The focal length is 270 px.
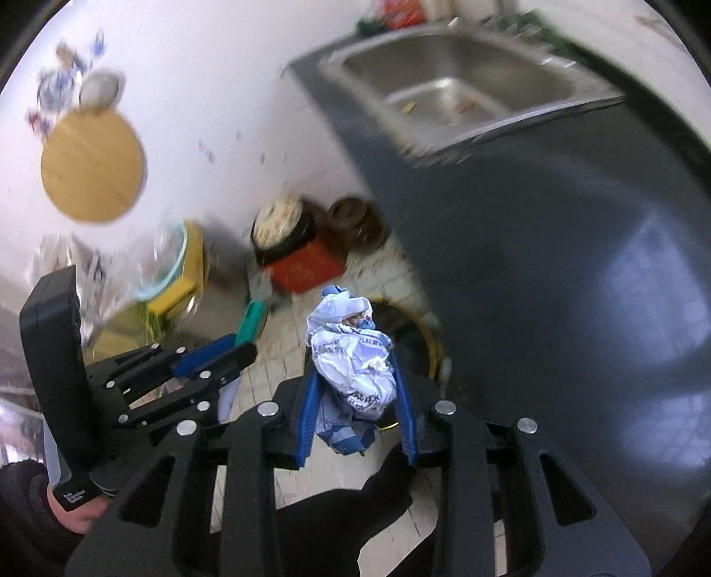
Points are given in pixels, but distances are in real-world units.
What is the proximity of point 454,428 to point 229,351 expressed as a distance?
0.165m

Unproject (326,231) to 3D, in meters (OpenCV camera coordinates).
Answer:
(-0.118, -0.223, 1.010)

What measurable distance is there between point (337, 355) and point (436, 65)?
2.308ft

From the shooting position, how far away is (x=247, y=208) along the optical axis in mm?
1002

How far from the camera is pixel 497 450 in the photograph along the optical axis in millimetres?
60

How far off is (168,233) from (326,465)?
1.010m

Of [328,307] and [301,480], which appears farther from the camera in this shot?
[301,480]

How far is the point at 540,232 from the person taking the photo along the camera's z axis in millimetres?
175

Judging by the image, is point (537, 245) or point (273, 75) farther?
point (273, 75)

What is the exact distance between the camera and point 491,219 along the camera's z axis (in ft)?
0.635

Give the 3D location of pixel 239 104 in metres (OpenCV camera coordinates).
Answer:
(-0.364, -0.575, 0.635)

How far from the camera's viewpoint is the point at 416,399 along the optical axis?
0.086 metres

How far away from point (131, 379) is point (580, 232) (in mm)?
356

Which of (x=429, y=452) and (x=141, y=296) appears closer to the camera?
(x=429, y=452)

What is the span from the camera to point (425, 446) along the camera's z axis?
6.5 cm

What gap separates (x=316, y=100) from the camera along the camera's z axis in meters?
0.369

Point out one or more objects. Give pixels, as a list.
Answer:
- round wooden board [91,164]
- bin [427,342]
- green cap [251,322]

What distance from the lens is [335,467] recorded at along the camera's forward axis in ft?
2.783
